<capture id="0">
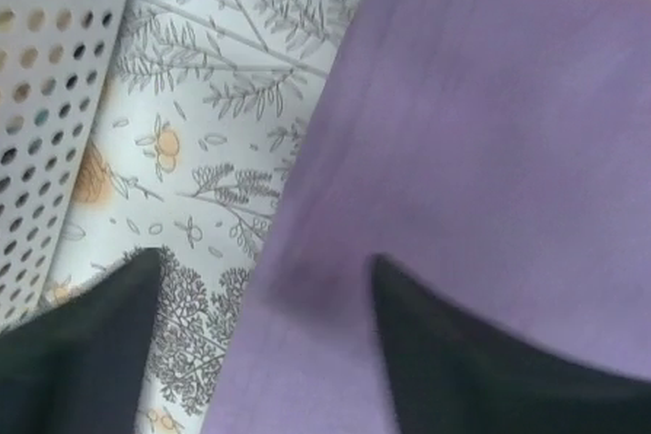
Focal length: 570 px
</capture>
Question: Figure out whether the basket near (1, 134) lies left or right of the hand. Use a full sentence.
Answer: To bring the tool in line with the basket near (1, 134), nudge it left.

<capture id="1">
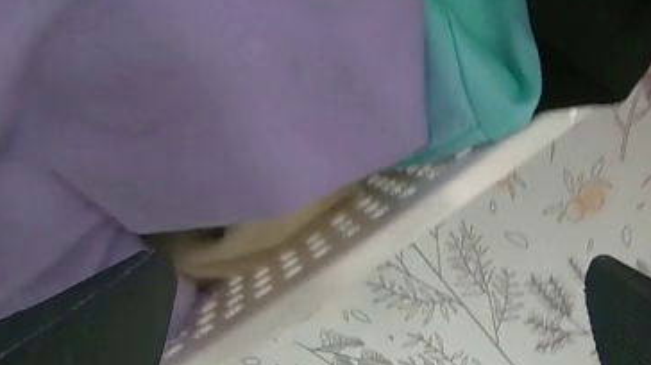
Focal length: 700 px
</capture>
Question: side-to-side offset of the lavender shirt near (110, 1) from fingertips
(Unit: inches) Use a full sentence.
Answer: I need to move sideways to line up with the lavender shirt near (110, 1), and the move is 2.4 inches to the left.

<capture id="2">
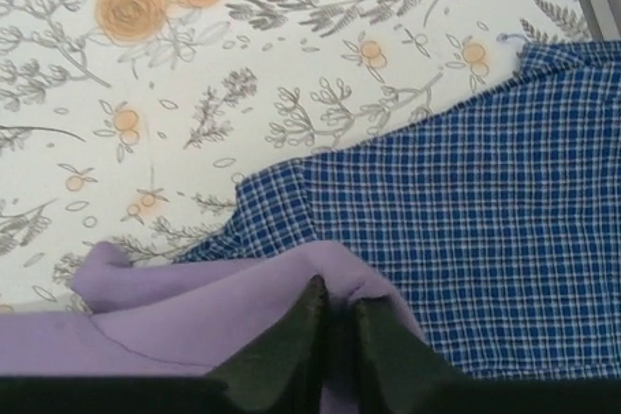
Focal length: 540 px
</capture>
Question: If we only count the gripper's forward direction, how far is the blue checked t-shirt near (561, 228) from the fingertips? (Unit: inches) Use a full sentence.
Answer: The remaining forward travel before the fingers are even with the blue checked t-shirt near (561, 228) is 2.9 inches.

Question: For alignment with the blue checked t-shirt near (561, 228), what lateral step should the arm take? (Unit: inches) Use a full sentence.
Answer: I need to move sideways to line up with the blue checked t-shirt near (561, 228), and the move is 4.0 inches to the right.

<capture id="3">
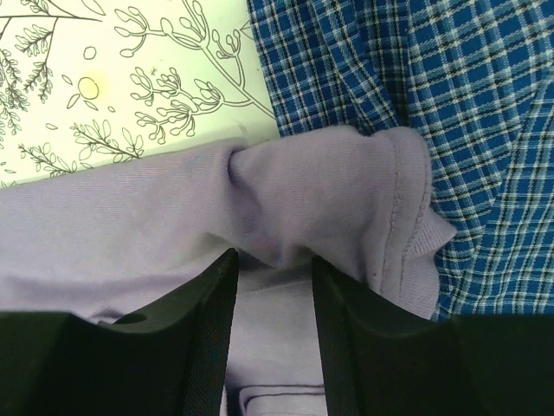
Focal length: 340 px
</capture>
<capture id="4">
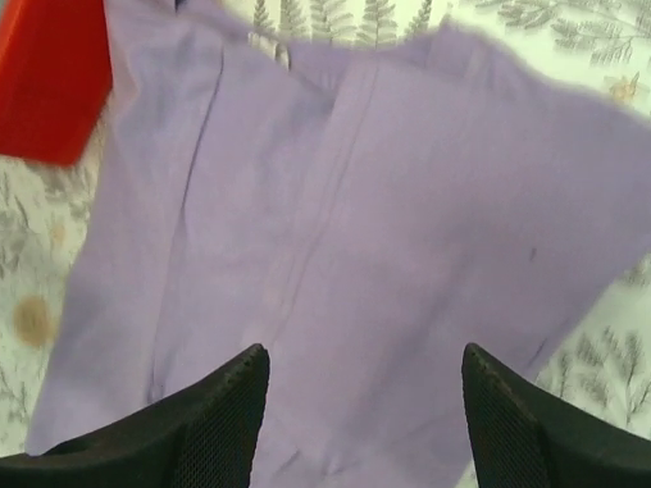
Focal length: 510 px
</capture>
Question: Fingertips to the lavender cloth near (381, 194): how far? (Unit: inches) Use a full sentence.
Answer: The distance from the fingertips to the lavender cloth near (381, 194) is 5.3 inches.

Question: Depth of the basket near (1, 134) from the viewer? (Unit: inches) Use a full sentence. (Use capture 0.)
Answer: Along the camera's viewing axis, the basket near (1, 134) is 6.8 inches out.

